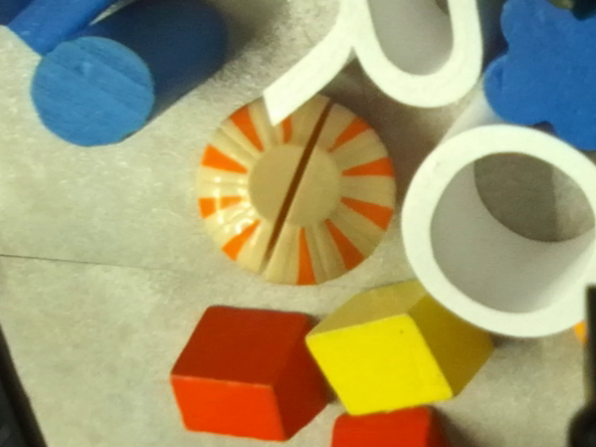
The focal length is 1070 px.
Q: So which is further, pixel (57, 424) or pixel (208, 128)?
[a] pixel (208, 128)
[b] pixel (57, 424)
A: b
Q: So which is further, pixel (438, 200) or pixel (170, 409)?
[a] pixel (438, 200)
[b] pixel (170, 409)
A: b
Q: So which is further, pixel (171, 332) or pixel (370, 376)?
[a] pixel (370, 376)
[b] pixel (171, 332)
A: b
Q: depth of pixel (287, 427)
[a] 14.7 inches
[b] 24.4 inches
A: a
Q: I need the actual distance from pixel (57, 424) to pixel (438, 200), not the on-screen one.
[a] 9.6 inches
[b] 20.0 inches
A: a
